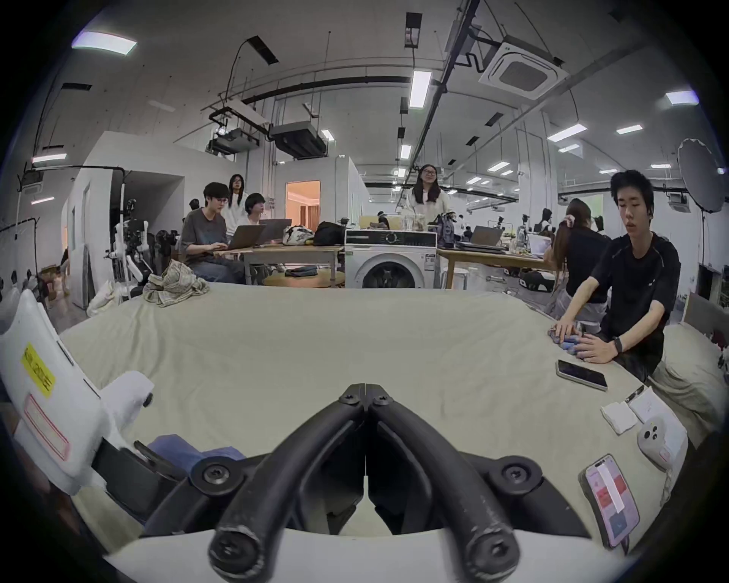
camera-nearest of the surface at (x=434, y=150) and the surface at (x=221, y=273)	the surface at (x=221, y=273)
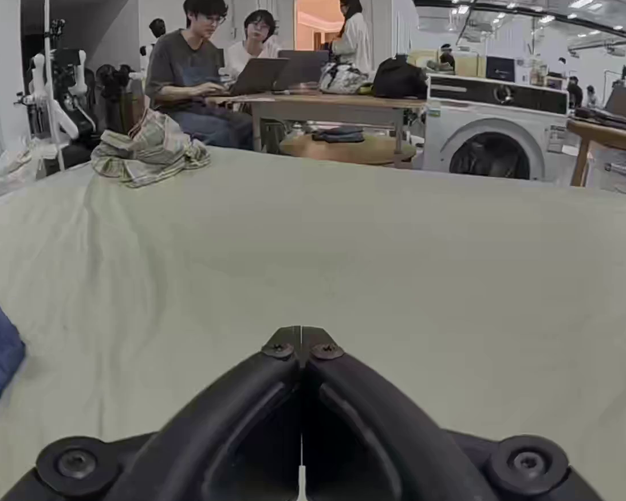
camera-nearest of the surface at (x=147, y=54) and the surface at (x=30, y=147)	the surface at (x=30, y=147)
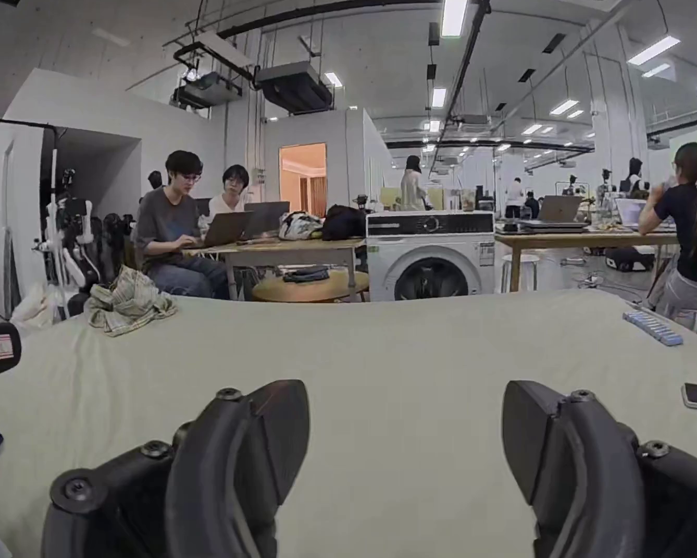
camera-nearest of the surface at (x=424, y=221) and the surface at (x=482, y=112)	the surface at (x=424, y=221)
